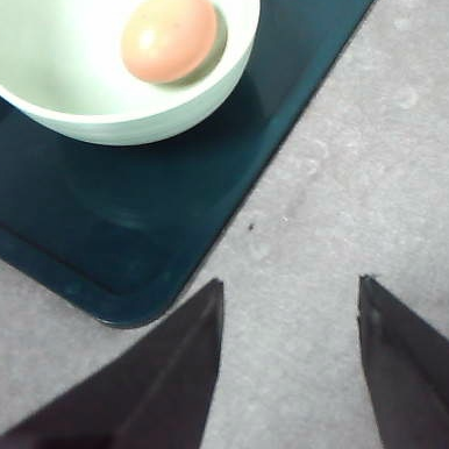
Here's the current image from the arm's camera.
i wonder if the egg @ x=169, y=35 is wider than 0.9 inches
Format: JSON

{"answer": true}

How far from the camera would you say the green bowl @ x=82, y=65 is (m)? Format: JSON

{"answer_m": 0.285}

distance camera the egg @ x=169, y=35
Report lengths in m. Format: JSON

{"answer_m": 0.264}

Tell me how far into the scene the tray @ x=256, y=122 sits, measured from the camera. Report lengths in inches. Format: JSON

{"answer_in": 11.3}

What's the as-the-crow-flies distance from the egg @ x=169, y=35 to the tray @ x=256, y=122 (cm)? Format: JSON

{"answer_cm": 6.3}

